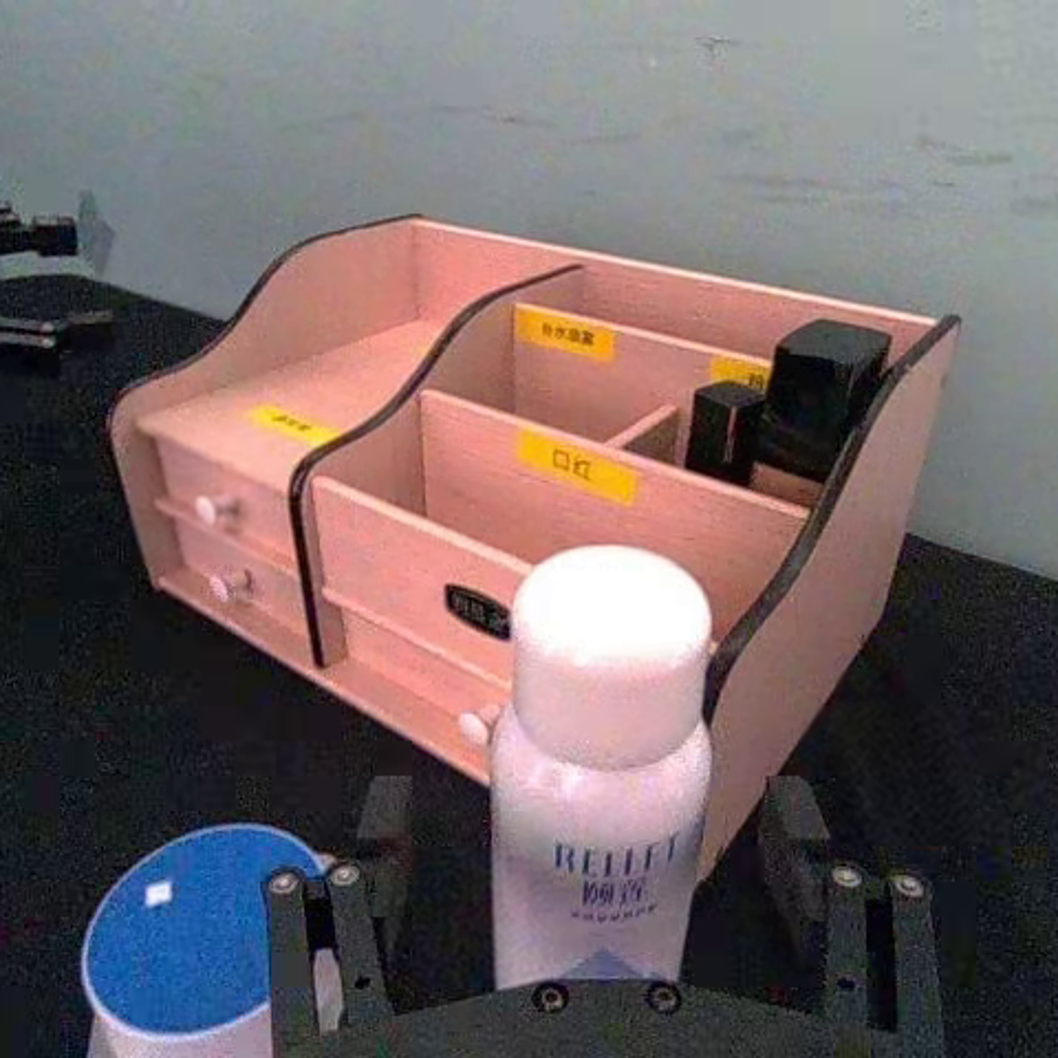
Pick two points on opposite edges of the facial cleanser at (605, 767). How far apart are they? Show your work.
Physical span ~ 4.1 cm
Opposite edges: (490, 767), (710, 767)
Span in the image = 710 - 490 = 220 px
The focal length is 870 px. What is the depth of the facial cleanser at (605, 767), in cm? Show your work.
Distance = focal length * physical span / span in the image = 870 * 4.1 / 220 = 16.2 cm
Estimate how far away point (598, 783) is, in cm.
15.2
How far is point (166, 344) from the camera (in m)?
0.68
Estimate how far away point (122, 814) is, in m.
0.29
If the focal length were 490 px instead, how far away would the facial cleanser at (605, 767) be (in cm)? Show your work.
Distance = focal length * physical span / span in the image = 490 * 4.1 / 220 = 9.1 cm
